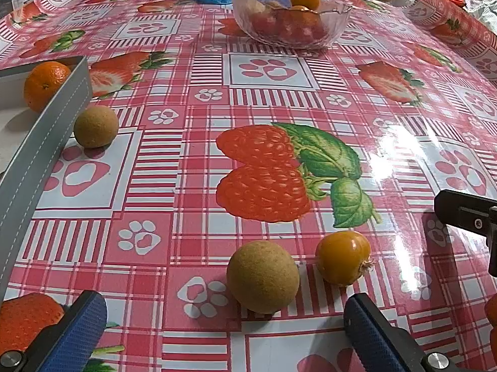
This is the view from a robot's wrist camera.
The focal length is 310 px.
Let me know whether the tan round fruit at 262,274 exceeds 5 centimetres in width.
nope
